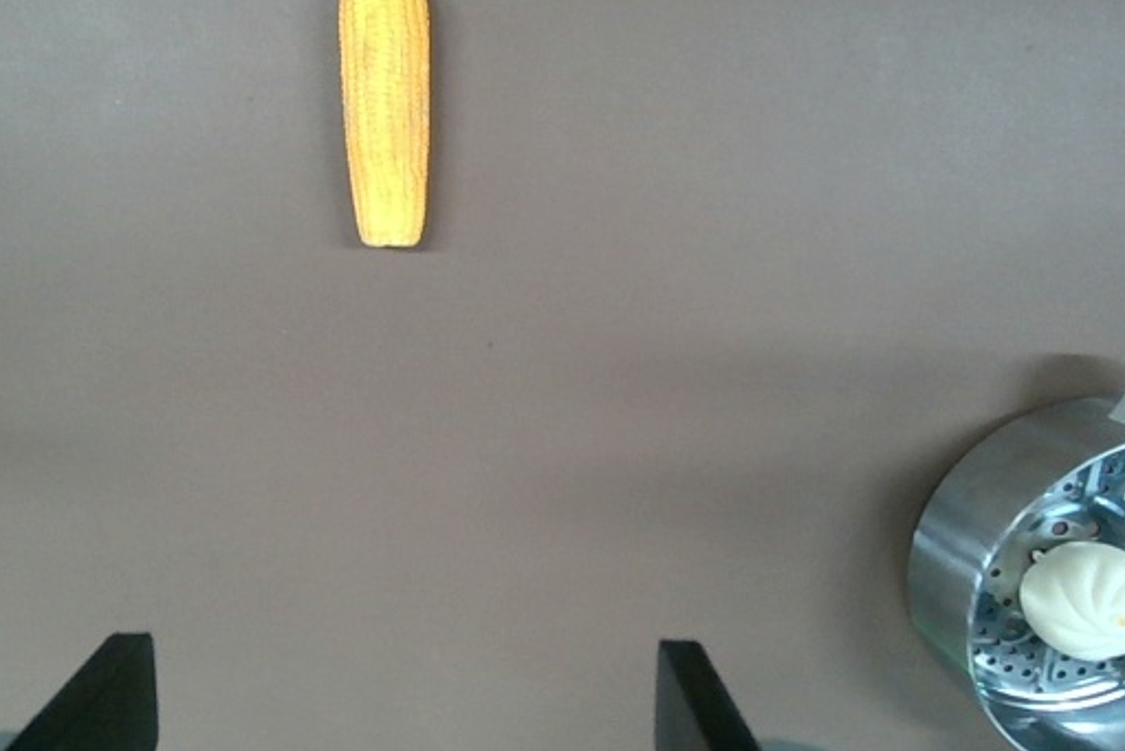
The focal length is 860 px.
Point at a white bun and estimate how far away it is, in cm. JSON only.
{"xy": [1086, 600], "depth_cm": 55.2}
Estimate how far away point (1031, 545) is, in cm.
59.0
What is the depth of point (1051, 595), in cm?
56.6
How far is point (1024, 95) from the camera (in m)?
0.524
